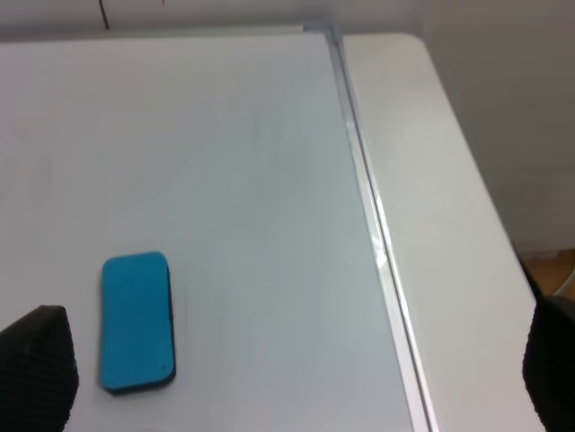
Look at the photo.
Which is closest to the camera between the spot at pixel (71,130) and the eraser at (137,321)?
The eraser at (137,321).
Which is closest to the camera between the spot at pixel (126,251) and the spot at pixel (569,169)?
The spot at pixel (126,251).
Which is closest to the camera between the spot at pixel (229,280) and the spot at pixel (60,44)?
The spot at pixel (229,280).
